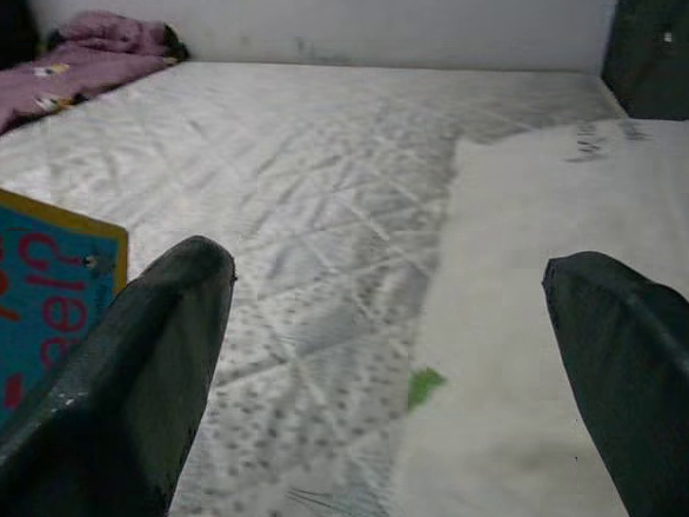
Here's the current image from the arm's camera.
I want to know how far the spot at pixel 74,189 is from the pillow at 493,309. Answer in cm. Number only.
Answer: 74.0
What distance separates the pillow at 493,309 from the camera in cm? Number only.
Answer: 32.6
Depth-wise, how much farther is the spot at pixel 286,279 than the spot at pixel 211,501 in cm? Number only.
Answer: 21.4
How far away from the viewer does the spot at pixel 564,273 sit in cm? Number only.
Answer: 9.6
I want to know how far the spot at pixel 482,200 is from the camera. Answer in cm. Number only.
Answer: 46.3
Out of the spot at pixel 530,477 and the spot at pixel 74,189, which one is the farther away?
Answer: spot at pixel 74,189
